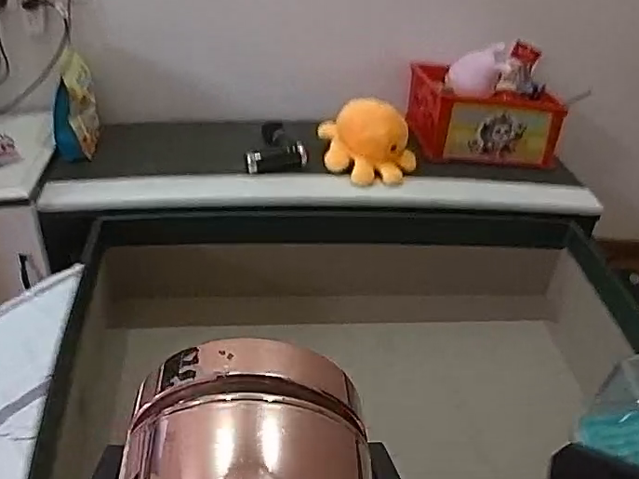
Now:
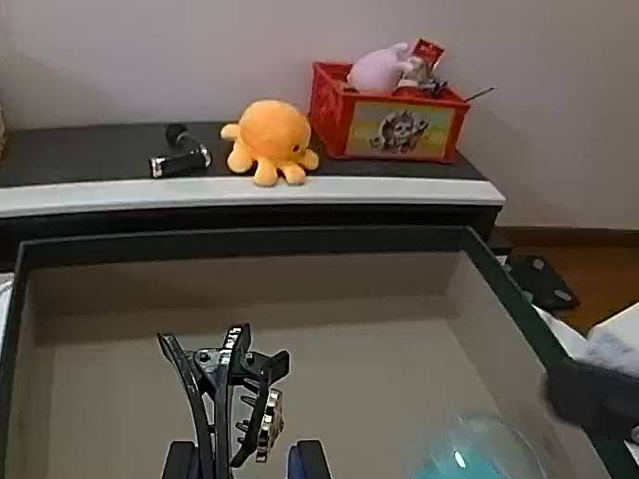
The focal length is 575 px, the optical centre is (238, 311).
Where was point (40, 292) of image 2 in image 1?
[115, 273]
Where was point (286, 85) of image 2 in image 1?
[385, 87]
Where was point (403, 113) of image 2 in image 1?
[501, 116]
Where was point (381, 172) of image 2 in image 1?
[479, 175]
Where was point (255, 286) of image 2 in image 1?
[340, 274]
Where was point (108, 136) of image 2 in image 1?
[203, 132]
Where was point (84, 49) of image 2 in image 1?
[179, 45]
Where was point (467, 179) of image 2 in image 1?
[565, 186]
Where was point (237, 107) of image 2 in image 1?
[335, 106]
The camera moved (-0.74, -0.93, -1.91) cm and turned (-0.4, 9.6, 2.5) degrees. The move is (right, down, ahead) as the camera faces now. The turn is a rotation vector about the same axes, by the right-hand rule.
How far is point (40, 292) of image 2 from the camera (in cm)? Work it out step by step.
In image 1: (115, 273)
Lens distortion: too large to triangulate
Depth by eye ≈ 31.2 cm
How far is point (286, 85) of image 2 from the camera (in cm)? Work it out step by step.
In image 1: (385, 87)
Lens distortion: too large to triangulate
Depth by eye ≈ 131.9 cm
